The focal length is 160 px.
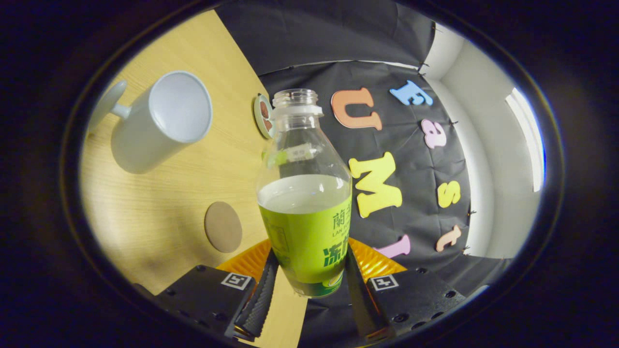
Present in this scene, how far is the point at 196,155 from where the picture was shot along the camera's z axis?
0.204 m

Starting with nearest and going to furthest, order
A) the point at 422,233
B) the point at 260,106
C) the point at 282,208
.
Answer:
the point at 282,208 < the point at 260,106 < the point at 422,233

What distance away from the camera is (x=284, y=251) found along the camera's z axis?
0.095 metres

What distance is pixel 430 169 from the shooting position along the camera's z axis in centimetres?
77.6

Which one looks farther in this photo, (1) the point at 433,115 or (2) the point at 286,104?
(1) the point at 433,115

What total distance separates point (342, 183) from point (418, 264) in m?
1.091

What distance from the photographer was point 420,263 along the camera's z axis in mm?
667

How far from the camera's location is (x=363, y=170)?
2.516 feet

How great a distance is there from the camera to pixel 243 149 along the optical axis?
0.374 metres

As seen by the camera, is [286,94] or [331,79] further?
[331,79]

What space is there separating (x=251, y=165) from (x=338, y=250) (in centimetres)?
36.7

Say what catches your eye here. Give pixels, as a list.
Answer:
- wooden table (164, 203)
- clear plastic bottle (304, 193)
- white cup (162, 121)
- round brown coaster (223, 227)

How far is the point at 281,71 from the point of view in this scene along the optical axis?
0.789 metres

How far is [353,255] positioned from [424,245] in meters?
0.991

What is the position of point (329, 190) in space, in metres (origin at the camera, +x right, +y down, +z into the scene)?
(0.008, 0.008, 0.086)

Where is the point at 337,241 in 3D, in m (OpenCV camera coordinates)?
(0.016, 0.049, 0.096)

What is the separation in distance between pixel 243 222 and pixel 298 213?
25.5 centimetres

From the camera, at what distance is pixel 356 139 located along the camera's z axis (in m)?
0.779
